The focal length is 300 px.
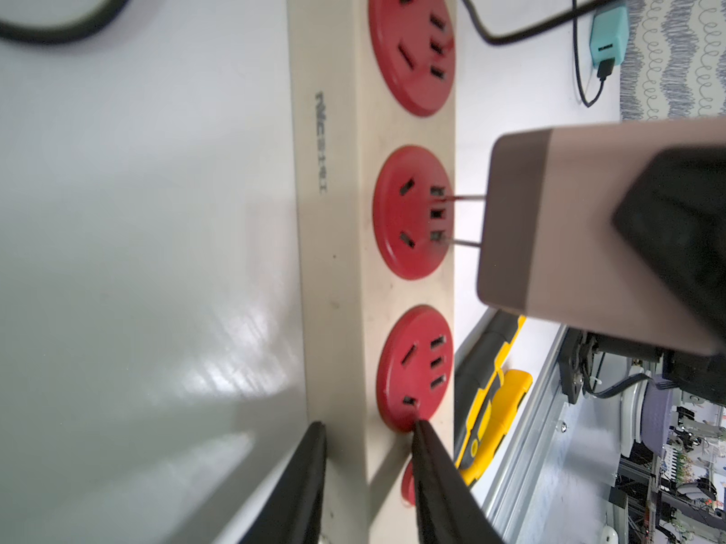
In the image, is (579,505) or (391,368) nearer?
(391,368)

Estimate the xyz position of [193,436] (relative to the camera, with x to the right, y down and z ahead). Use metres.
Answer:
(-0.043, 0.039, 0.079)

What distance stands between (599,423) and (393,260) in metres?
0.576

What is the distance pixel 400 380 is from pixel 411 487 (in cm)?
3.5

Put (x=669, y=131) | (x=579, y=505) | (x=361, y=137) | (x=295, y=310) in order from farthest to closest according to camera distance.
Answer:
(x=579, y=505) > (x=295, y=310) > (x=361, y=137) > (x=669, y=131)

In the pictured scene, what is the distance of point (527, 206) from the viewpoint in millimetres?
61

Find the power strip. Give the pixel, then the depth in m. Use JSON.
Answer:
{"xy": [331, 264], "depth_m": 0.083}

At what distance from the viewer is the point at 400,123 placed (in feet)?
0.259

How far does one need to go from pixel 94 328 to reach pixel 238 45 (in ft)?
0.227

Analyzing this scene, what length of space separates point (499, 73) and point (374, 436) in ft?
0.627

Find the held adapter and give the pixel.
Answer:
(553, 225)

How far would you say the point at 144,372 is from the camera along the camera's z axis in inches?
2.77

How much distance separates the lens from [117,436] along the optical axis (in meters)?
0.068

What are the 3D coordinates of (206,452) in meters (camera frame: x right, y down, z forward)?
(-0.041, 0.044, 0.081)

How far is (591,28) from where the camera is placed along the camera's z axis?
0.993 feet

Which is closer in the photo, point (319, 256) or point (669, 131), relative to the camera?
point (669, 131)

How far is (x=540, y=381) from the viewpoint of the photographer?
0.271 metres

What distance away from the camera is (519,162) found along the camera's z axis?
6.2 cm

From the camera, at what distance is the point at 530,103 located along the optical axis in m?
0.208
